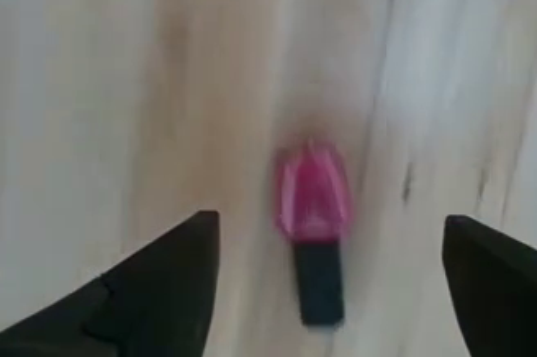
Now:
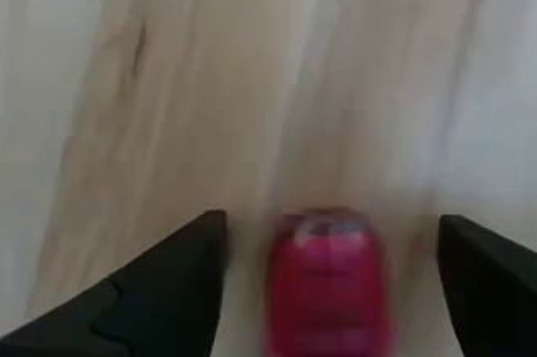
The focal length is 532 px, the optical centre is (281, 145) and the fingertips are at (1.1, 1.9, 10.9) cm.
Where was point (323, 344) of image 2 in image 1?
[312, 217]
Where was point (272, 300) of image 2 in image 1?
[280, 198]
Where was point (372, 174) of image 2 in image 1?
[335, 104]
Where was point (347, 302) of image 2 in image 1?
[325, 194]
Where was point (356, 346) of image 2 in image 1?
[332, 217]
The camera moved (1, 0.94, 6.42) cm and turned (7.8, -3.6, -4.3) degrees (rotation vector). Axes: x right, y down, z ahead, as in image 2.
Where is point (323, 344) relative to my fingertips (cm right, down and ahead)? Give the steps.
Same point in image 1: (312, 217)
Lens distortion: small
Without the rotation = (312, 217) rotated by (-7.8, 3.6, 4.3) degrees = (339, 297)
Disparity in y = 297 - 344 = -47 px
Pixels from centre = 297 - 145 = 152 px
Depth = (focal length * move down - pixels from centre * move ahead) / disparity = (532 * 0.94 - 152 * 6.42) / (-47) = (500.08 - 975.84) / (-47) = -475.76 / (-47) = 10.1 cm
Right of the camera = (x - centre x) * depth / focal length = (323 - 281) * 10.1 / 532 = 0.8 cm
Down from the camera = (y - centre y) * depth / focal length = (344 - 145) * 10.1 / 532 = 3.8 cm
Offset = (right, down, depth) - fingertips = (0.8, 3.8, 10.1) - (1.1, 1.9, 10.9) = (-0.3, 1.9, -0.8) cm
Between the fingers? maybe
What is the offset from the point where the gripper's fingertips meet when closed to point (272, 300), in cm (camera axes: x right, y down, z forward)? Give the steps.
Same point in image 1: (280, 198)
Lens distortion: small
Without the rotation = (280, 198) rotated by (-7.8, 3.6, 4.3) degrees = (307, 274)
Disparity in x = 307 - 272 = 35 px
Pixels from centre = 307 - 281 = 26 px
Depth = (focal length * move right - pixels from centre * move ahead) / disparity = (532 * 1 - 26 * 6.42) / 35 = (532 - 166.92) / 35 = 365.08 / 35 = 10.4 cm
Right of the camera = (x - centre x) * depth / focal length = (272 - 281) * 10.4 / 532 = -0.2 cm
Down from the camera = (y - centre y) * depth / focal length = (300 - 145) * 10.4 / 532 = 3.0 cm
Offset = (right, down, depth) - fingertips = (-0.2, 3.0, 10.4) - (1.1, 1.9, 10.9) = (-1.3, 1.1, -0.5) cm
Between the fingers? yes
